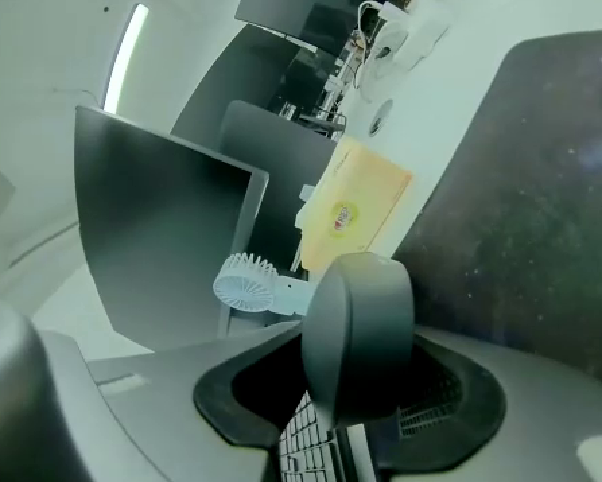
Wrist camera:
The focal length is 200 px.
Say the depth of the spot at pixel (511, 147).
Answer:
5.8 cm
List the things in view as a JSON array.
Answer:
["monitor", "handheld fan", "yellow packet", "keyboard", "mouse", "dark mat", "cables", "ceiling light", "gripper"]
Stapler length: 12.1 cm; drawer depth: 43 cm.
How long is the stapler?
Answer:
The stapler is 12.1 cm long.
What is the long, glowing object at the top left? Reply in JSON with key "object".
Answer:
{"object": "ceiling light"}
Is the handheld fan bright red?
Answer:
No, it's white.
